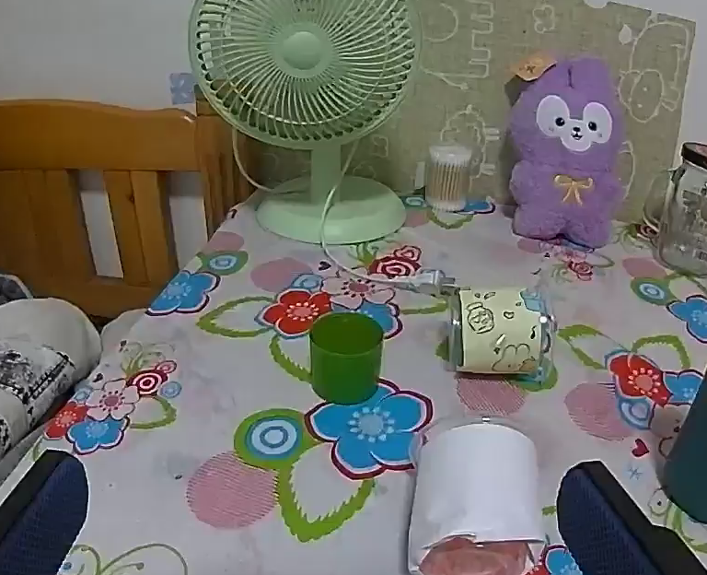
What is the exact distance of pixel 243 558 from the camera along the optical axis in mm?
282

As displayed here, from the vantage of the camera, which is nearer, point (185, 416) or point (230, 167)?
point (185, 416)

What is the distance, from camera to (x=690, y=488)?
0.293 metres

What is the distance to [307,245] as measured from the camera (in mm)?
609

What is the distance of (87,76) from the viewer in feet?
2.388

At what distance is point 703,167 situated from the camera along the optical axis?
524 mm

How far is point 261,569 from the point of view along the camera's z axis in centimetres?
27.7

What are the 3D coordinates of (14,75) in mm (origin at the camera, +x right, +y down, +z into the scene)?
(-536, -344, 741)

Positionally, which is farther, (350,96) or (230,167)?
(230,167)

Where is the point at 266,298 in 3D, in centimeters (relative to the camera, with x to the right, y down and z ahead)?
(-7.9, 1.0, 51.5)

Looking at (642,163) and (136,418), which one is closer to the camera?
(136,418)

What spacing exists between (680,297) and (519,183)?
0.742ft

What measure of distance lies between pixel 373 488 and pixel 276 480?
60mm

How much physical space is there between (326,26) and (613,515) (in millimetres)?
470

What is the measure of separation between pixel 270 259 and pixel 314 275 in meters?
0.058

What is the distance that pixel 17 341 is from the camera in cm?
59.0

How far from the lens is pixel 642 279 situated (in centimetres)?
56.7

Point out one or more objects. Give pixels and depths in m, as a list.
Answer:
- cream cup (498, 331): 0.390 m
- small solid green cup (346, 357): 0.373 m
- fan (305, 57): 0.471 m
- plain white paper-wrapped cup (475, 499): 0.252 m
